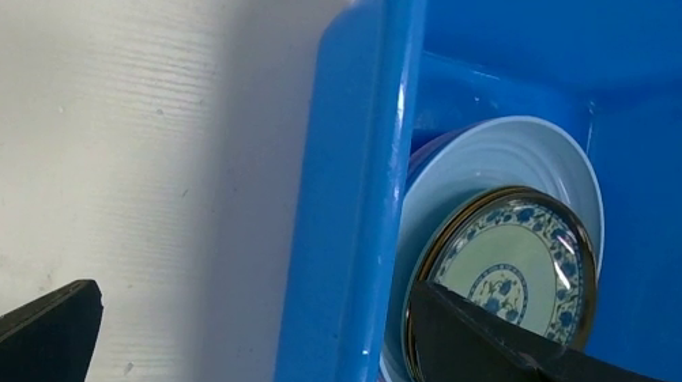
Looking down the gripper's axis, the fingertips are behind the patterned plate located at (515, 273) by 0.114 m.
Relative to the end effector, the patterned plate located at (515, 273) falls on the right.
With respect to the fingers, the light blue plate located at (498, 165) is located on the right.
The remaining forward travel before the fingers are even with the light blue plate located at (498, 165) is 0.156 m.
